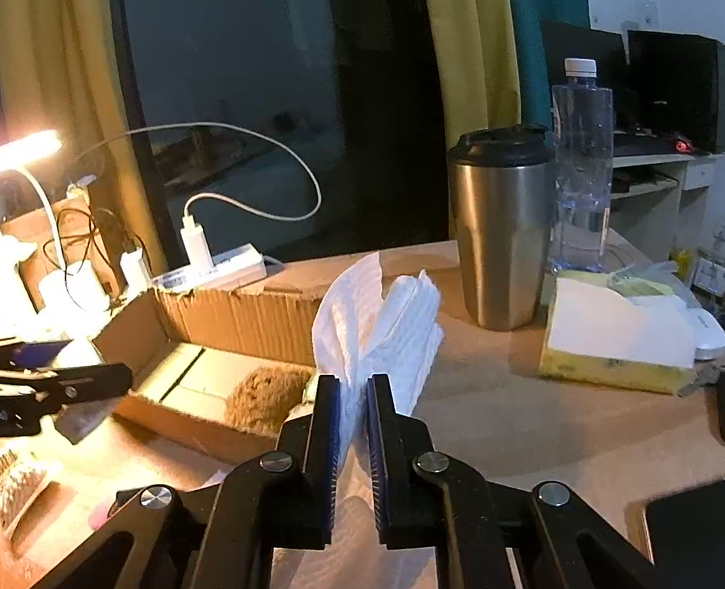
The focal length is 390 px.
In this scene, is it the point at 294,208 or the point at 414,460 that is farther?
the point at 294,208

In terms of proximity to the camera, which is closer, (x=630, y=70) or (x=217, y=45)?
(x=217, y=45)

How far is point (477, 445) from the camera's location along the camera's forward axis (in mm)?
243

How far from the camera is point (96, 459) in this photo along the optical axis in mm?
257

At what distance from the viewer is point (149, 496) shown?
61mm

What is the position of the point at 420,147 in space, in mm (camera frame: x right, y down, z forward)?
(145, -365, 922)

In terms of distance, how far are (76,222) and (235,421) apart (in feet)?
1.339

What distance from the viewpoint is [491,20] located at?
69.4 centimetres

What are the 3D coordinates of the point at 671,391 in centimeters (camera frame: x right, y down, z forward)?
(24.0, 7.7, 22.7)

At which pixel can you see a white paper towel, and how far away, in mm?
(382,325), 128 mm

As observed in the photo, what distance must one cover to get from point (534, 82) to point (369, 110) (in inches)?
16.44

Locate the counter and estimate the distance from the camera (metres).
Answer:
[579, 440], 0.225 metres

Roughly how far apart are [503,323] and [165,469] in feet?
1.007

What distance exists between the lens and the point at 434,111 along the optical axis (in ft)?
2.920

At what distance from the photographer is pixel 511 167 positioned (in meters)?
0.256

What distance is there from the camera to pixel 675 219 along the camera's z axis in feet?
3.582

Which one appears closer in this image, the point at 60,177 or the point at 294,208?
the point at 60,177

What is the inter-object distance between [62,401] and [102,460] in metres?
0.167

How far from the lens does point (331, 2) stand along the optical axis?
0.759m
